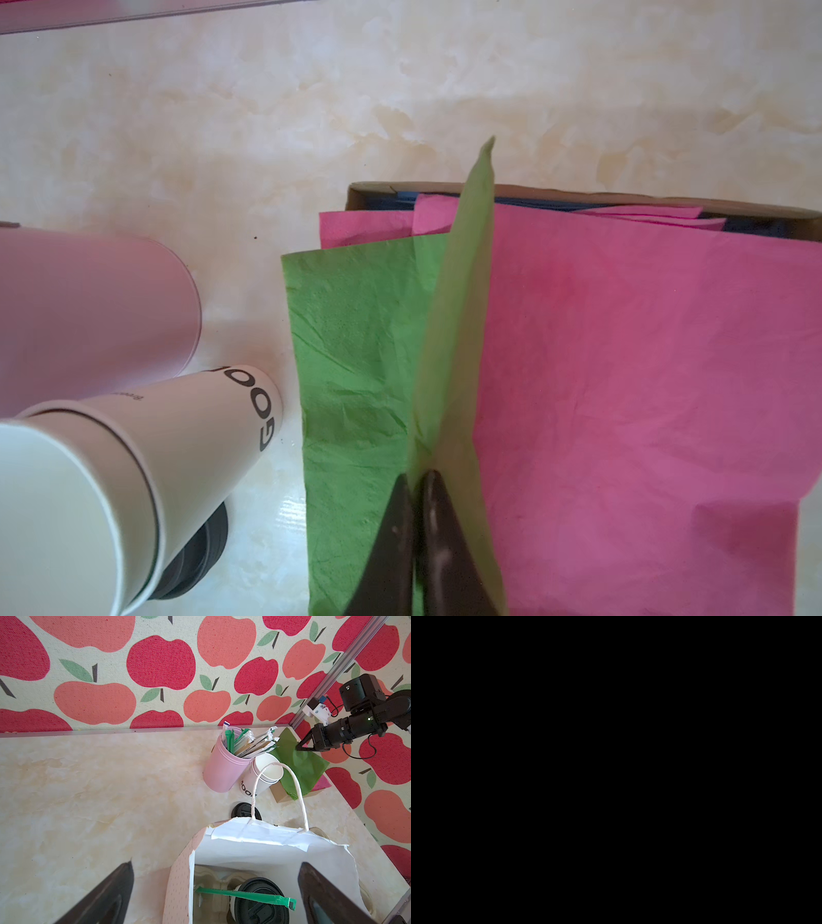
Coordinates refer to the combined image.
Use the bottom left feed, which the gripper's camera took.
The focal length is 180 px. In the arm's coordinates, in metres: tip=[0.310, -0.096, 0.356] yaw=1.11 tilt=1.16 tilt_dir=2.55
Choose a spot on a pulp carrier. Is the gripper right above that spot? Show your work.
Pulp carrier: pixel (211, 912)
Going straight down, the gripper lands at: (161, 909)
Offset right in the picture ≈ 0.093 m
Offset up in the picture ≈ -0.004 m
Picture right, in the arm's axes = (cos(yaw), sin(yaw)) = (cos(1.11), sin(1.11)) = (0.445, 0.896)
Picture up, in the arm's axes = (-sin(yaw), cos(yaw)) = (-0.896, 0.445)
Move = offset right × picture right + offset up × picture up = 0.093 × (0.445, 0.896) + (-0.004) × (-0.896, 0.445) = (0.045, 0.082) m
New position = tip + move = (0.310, -0.096) + (0.045, 0.082) = (0.355, -0.014) m
Distance to move = √(0.045² + 0.082²) = 0.094 m
Lined up (within 0.02 m)? 0.094 ≥ 0.02, so no
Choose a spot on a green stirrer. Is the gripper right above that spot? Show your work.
Green stirrer: pixel (245, 895)
Going straight down, the gripper lands at: (161, 909)
Offset right in the picture ≈ 0.110 m
Offset up in the picture ≈ 0.010 m
Picture right, in the arm's axes = (cos(yaw), sin(yaw)) = (cos(1.11), sin(1.11)) = (0.445, 0.896)
Picture up, in the arm's axes = (-sin(yaw), cos(yaw)) = (-0.896, 0.445)
Move = offset right × picture right + offset up × picture up = 0.110 × (0.445, 0.896) + 0.010 × (-0.896, 0.445) = (0.040, 0.103) m
New position = tip + move = (0.310, -0.096) + (0.040, 0.103) = (0.350, 0.007) m
Distance to move = √(0.040² + 0.103²) = 0.110 m
Lined up (within 0.02 m)? 0.110 ≥ 0.02, so no
